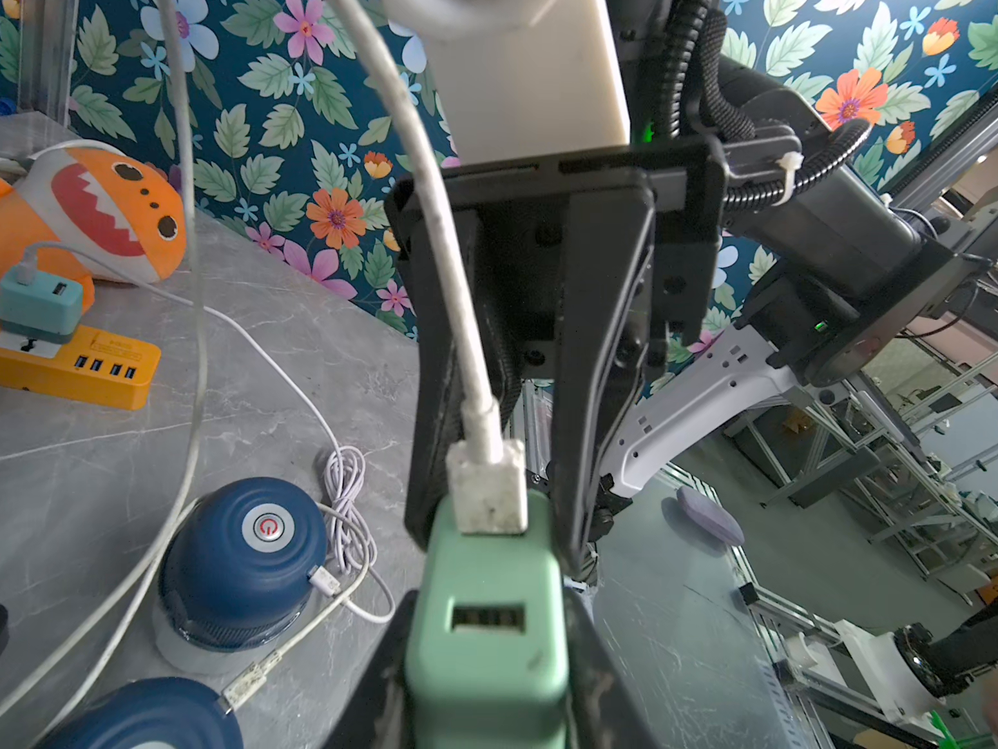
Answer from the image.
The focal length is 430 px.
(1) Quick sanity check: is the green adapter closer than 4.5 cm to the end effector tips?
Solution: Yes.
